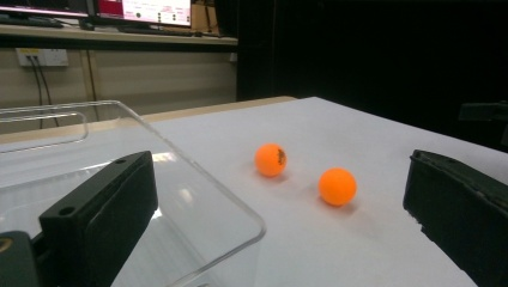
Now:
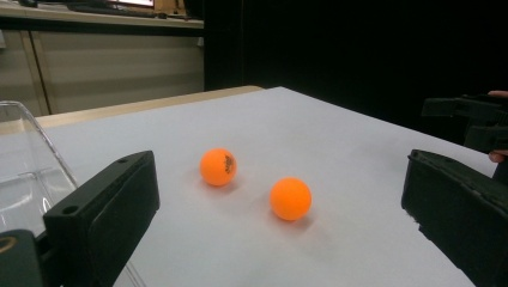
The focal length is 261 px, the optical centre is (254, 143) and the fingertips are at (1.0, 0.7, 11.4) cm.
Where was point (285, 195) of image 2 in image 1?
[333, 183]
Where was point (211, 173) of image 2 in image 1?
[265, 165]
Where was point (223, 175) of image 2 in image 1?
[276, 166]
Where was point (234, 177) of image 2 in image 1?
[284, 169]
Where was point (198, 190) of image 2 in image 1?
[252, 180]
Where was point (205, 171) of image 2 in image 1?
[260, 163]
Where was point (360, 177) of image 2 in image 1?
[397, 174]
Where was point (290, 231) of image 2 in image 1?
[337, 214]
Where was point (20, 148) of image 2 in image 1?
[108, 142]
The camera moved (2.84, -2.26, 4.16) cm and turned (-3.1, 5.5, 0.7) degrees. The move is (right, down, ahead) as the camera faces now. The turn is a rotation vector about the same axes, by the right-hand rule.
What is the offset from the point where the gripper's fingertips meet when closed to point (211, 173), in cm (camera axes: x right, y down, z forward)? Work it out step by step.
Same point in image 1: (265, 165)
Lens distortion: small
Corrected for the turn = (265, 165) rotated by (3.1, -5.5, -0.7) degrees = (240, 151)
Disparity in x = 240 - 211 = 29 px
Pixels from centre = 240 - 254 = -14 px
Depth = (focal length * move right - pixels from centre * move ahead) / disparity = (261 * 2.84 - (-14) * 4.16) / 29 = (741.24 - (-58.24)) / 29 = 799.48 / 29 = 27.6 cm
Right of the camera = (x - centre x) * depth / focal length = (211 - 254) * 27.6 / 261 = -4.5 cm
Down from the camera = (y - centre y) * depth / focal length = (173 - 143) * 27.6 / 261 = 3.2 cm
From the fingertips = (right, down, depth) - fingertips = (-4.5, 3.2, 27.6) - (1.0, 0.7, 11.4) = (-5.5, 2.5, 16.2) cm
Is that point where the fingertips would close? no
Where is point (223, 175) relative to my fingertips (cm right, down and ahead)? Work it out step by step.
Same point in image 1: (276, 166)
Lens distortion: small
Corrected for the turn = (276, 166) rotated by (3.1, -5.5, -0.7) degrees = (251, 152)
Disparity in x = 251 - 223 = 28 px
Pixels from centre = 251 - 254 = -3 px
Depth = (focal length * move right - pixels from centre * move ahead) / disparity = (261 * 2.84 - (-3) * 4.16) / 28 = (741.24 - (-12.48)) / 28 = 753.72 / 28 = 26.9 cm
Right of the camera = (x - centre x) * depth / focal length = (223 - 254) * 26.9 / 261 = -3.2 cm
Down from the camera = (y - centre y) * depth / focal length = (175 - 143) * 26.9 / 261 = 3.3 cm
From the fingertips = (right, down, depth) - fingertips = (-3.2, 3.3, 26.9) - (1.0, 0.7, 11.4) = (-4.2, 2.6, 15.5) cm
Is that point where the fingertips would close? no
